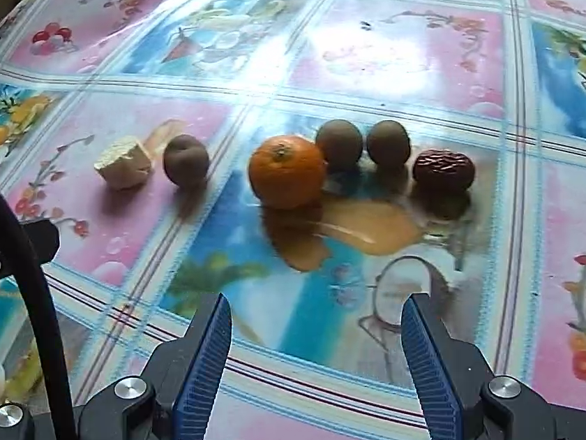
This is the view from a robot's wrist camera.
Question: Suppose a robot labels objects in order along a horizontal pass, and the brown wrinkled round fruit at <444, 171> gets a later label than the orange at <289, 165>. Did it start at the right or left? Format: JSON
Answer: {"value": "left"}

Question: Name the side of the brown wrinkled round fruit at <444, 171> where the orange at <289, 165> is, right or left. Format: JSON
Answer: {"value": "left"}

